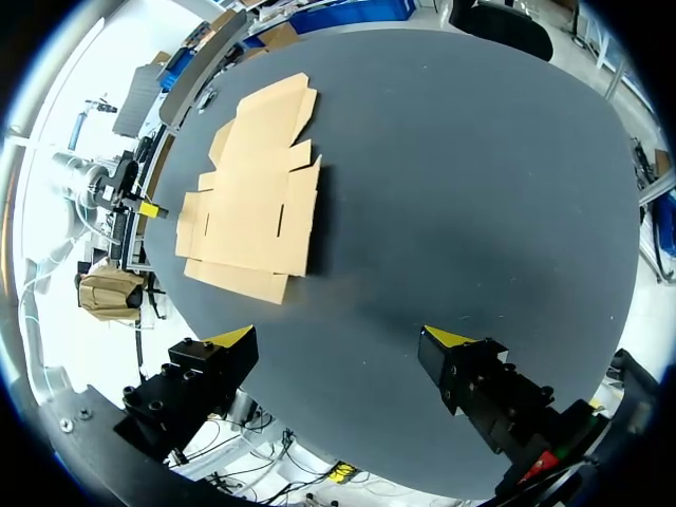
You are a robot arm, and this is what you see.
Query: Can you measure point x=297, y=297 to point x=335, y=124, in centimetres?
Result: 23.4 cm or so.
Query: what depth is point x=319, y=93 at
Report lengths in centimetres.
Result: Around 28.9 cm.
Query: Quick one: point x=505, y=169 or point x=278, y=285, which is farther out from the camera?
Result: Farther: point x=278, y=285
